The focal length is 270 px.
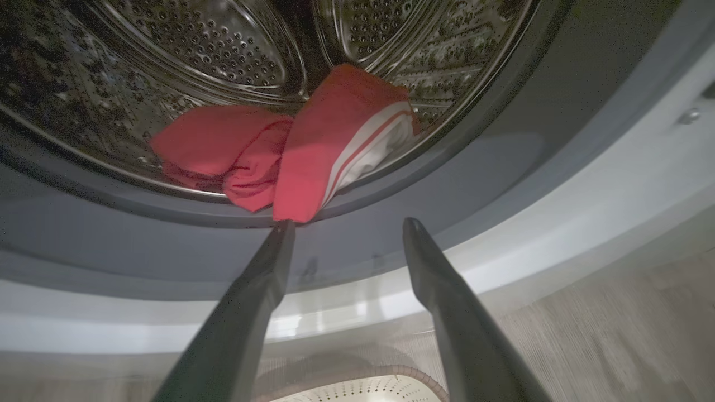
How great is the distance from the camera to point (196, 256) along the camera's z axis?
198mm

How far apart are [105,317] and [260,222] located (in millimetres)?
143

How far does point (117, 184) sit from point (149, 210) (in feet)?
0.108

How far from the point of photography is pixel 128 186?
210mm

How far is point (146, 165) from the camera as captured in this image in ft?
0.724

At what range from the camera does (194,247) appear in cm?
20.2

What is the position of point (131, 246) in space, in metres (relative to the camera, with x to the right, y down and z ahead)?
(-0.156, 0.024, 0.184)

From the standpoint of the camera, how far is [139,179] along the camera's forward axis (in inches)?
8.44

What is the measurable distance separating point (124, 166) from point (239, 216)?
10.1 centimetres

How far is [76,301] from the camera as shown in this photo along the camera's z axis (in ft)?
0.621

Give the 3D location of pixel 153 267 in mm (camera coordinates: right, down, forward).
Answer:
(-139, 37, 184)

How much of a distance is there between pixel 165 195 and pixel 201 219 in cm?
3.7

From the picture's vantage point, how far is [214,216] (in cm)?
21.9

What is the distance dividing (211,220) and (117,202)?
67mm

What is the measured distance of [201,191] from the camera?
22.4 cm

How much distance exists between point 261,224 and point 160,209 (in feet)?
0.259

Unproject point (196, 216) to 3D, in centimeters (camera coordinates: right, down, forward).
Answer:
(-12.8, 0.3, 21.6)

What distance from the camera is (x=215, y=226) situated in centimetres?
21.6
